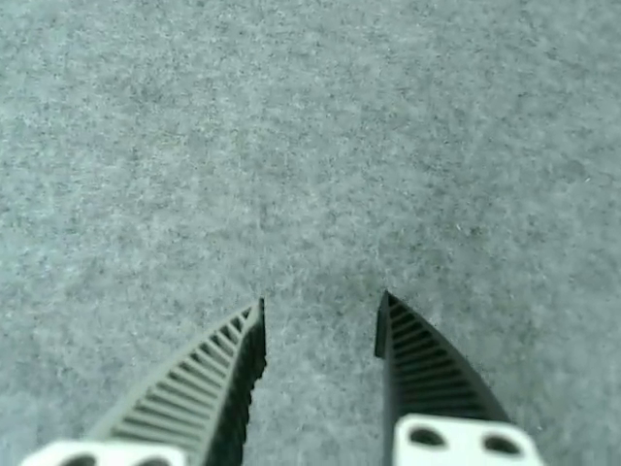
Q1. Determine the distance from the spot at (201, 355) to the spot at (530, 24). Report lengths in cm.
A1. 26.1 cm

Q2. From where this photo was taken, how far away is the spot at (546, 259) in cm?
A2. 21.2 cm

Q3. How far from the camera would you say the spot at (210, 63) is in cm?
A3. 23.4 cm

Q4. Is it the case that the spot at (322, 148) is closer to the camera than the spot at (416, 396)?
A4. no

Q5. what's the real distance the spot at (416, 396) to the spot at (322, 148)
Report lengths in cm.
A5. 15.7 cm

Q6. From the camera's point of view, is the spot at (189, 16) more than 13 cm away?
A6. yes

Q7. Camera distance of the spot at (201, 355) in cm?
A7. 9.9 cm

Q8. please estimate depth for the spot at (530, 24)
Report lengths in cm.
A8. 25.2 cm

